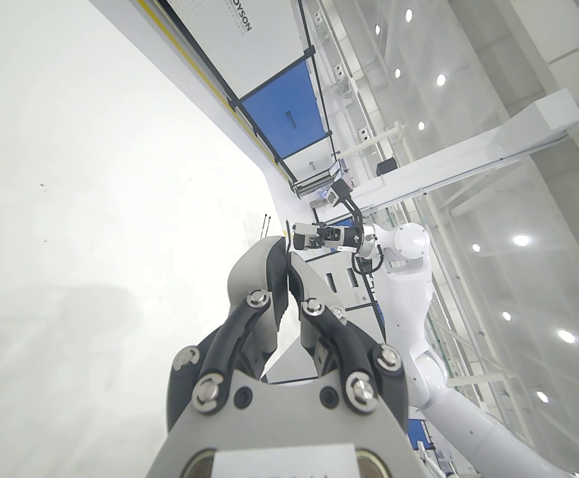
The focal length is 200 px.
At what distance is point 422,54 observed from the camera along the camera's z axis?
296.5 centimetres

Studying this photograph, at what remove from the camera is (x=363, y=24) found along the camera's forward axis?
3802 mm

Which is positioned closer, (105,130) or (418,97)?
(105,130)

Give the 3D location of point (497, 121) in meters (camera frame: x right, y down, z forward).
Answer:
(2.495, -1.414, 2.348)

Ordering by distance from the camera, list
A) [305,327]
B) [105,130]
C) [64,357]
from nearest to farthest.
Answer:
[305,327], [64,357], [105,130]

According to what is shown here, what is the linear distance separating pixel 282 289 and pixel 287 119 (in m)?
2.516

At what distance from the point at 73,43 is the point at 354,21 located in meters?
5.561

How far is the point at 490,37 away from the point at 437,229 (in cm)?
271.2

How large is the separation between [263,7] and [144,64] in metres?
1.625

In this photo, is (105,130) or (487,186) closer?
(105,130)

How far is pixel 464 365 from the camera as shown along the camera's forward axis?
3912mm

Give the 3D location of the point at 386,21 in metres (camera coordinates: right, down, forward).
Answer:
(1.699, -3.666, 3.333)

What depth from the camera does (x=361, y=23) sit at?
3809 millimetres

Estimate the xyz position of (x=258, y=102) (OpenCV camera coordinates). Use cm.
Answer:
(-24.2, -136.8, 196.3)

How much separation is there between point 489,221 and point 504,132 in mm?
1405

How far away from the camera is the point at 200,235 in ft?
1.082

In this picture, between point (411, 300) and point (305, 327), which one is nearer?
point (305, 327)

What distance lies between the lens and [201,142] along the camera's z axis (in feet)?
1.352

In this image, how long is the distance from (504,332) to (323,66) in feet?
18.118

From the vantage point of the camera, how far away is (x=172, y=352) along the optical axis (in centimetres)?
22.8

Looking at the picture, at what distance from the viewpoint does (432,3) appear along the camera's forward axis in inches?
102.51

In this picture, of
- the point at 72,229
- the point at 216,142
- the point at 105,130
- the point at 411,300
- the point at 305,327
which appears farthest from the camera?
the point at 216,142

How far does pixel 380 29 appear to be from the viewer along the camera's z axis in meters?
3.479
